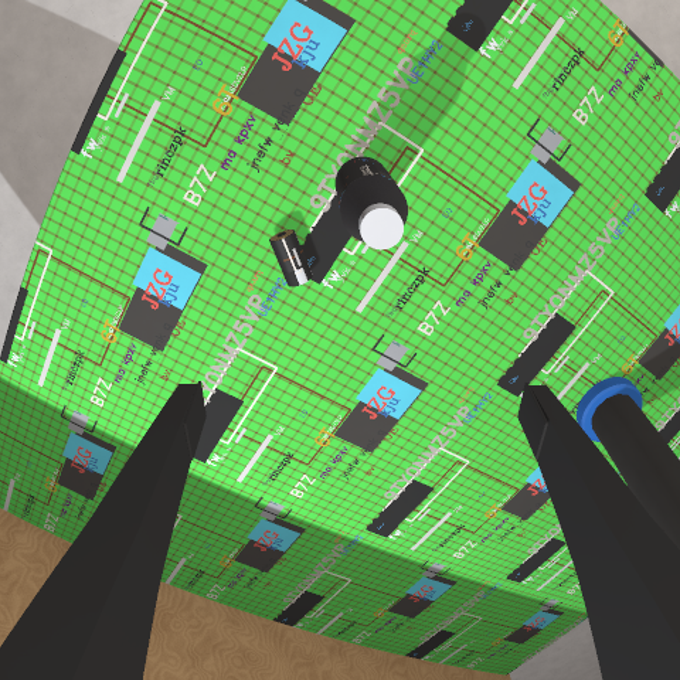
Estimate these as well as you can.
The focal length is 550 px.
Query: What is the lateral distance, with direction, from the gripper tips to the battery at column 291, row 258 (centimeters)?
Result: Left by 5.0 cm
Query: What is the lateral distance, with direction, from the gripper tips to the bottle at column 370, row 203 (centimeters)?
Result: Right by 1.6 cm
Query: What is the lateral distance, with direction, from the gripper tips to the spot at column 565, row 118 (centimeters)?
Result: Right by 21.8 cm
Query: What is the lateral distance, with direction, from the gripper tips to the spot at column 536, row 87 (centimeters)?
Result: Right by 18.3 cm
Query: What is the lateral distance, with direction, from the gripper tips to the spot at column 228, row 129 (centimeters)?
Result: Left by 10.7 cm
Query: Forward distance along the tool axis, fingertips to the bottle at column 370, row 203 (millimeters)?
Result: 242 mm
